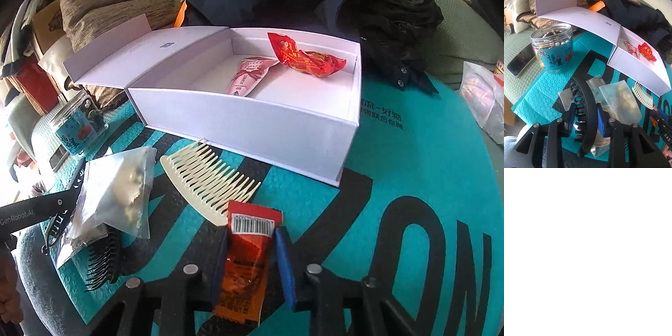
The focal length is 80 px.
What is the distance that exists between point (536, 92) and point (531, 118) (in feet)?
0.159

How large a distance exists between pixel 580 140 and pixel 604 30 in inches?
8.55

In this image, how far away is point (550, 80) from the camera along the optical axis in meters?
0.143

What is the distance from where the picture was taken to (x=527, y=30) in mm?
220

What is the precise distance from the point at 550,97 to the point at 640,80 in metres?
0.220

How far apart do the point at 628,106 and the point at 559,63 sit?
0.484 ft

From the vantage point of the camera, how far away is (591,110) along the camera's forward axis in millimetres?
103

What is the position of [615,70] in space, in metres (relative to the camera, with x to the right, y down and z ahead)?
(0.069, -0.033, 0.190)

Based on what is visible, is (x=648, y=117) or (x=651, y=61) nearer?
(x=648, y=117)

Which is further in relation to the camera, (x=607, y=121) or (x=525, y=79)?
(x=525, y=79)

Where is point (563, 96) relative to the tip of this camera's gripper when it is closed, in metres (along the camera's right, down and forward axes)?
(-0.040, -0.011, 0.003)

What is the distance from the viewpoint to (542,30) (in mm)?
110

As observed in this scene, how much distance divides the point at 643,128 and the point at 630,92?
10.3cm

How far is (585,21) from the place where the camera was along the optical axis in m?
0.151

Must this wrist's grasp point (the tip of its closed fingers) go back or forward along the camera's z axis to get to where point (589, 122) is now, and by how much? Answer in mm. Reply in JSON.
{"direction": "back", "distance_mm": 36}

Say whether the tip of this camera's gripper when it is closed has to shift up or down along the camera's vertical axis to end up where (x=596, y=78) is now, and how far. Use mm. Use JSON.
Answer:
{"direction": "up", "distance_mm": 45}

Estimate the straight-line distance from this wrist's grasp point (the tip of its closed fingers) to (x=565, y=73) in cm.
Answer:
7.4

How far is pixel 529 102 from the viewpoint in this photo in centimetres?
10.9

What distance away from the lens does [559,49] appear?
0.111m

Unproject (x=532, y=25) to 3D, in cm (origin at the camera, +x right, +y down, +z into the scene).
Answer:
(-20.7, -22.2, 18.3)

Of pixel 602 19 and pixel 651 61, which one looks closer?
pixel 602 19

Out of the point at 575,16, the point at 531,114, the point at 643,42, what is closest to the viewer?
the point at 531,114

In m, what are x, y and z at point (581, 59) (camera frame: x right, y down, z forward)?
(-0.015, -0.059, 0.183)

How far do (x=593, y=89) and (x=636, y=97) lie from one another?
0.112 m

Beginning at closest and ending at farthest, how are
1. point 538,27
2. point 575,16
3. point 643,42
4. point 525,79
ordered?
point 525,79, point 575,16, point 538,27, point 643,42

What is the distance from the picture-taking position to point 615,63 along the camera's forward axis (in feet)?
0.594

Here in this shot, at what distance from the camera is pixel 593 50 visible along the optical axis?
8.25 inches
